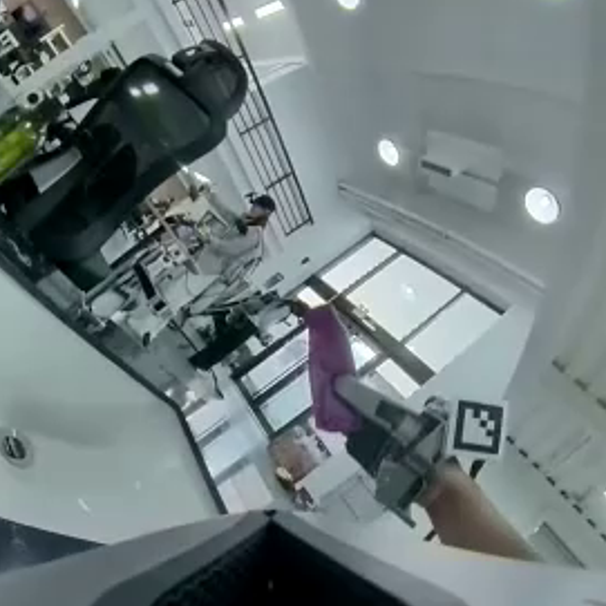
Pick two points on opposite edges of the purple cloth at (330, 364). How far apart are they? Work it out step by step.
Real size ≈ 15.0 cm
Edge pixels: (324, 306), (339, 433)
Apparent size = sqrt((339 - 324)^2 + (433 - 306)^2) = 128 px
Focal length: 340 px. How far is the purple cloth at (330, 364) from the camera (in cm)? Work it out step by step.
Distance from the camera = focal length * real size / apparent size = 340 * 15.0 / 128 = 39.8 cm
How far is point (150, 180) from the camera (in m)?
0.826
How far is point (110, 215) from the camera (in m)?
0.848
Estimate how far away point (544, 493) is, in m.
3.208
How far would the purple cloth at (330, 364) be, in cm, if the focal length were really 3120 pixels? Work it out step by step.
Distance from the camera = focal length * real size / apparent size = 3120 * 15.0 / 128 = 365.6 cm
